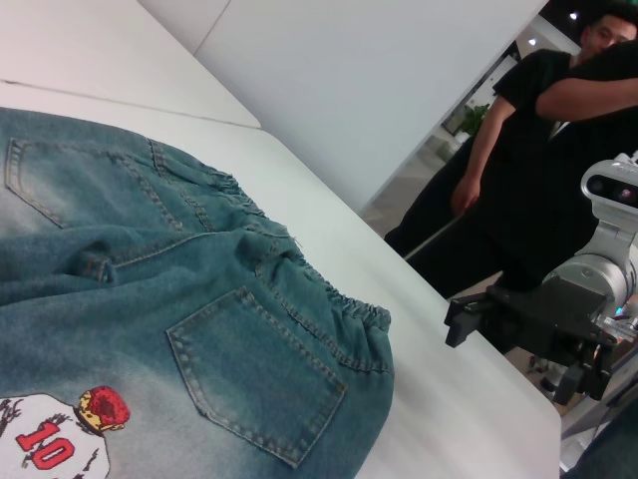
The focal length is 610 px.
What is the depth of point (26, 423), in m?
0.27
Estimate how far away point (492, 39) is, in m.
0.85
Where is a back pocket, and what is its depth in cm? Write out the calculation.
Pixel: (253, 378)
Opposite edges: (188, 317), (317, 439)
Size in the image = √((317 − 188)² + (439 − 317)²) = 178 px
Physical size ≈ 11.5 cm
Depth = focal length × physical size / size in the image = 610 × 11.5 / 178 = 39.4 cm
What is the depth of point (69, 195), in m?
0.42
